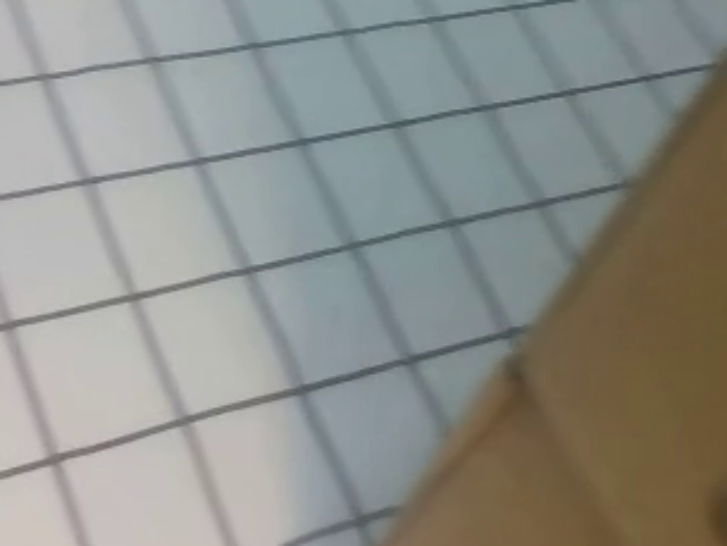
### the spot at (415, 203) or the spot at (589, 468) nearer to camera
The spot at (589, 468)

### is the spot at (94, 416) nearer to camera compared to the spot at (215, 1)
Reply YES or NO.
YES

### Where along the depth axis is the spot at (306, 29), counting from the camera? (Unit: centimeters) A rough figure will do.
57 cm

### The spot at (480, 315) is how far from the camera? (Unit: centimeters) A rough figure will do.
51 cm

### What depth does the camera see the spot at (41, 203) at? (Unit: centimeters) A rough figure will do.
49 cm

